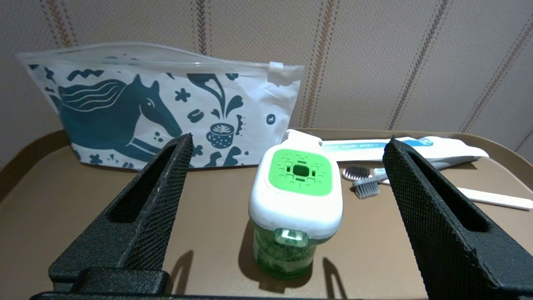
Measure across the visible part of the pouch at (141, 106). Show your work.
Actual size ≈ 22.8 cm
Edges: (43, 94), (288, 124)
Size in the image = √((288 - 43)² + (124 - 94)²) = 247 px
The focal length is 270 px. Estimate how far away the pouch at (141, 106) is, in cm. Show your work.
Distance from the camera = focal length × actual size / size in the image = 270 × 22.8 / 247 = 24.9 cm
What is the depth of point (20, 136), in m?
0.307
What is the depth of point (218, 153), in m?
0.264
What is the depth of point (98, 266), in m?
0.062
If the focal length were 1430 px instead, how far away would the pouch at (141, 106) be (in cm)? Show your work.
Distance from the camera = focal length × actual size / size in the image = 1430 × 22.8 / 247 = 132.0 cm
